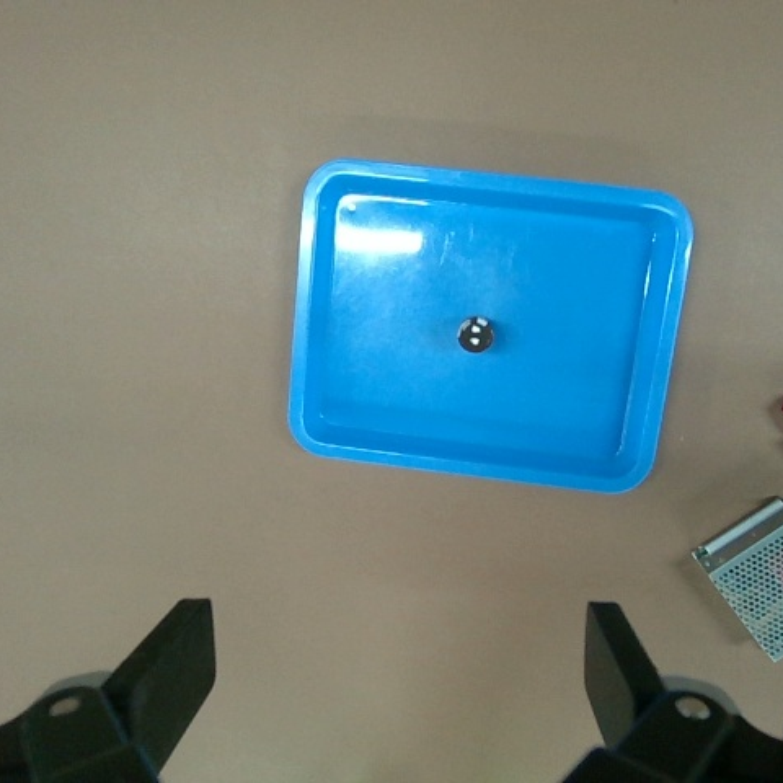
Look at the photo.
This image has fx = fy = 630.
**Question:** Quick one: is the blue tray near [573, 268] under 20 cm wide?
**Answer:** No.

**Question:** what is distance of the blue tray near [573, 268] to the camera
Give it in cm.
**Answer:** The depth is 56.9 cm.

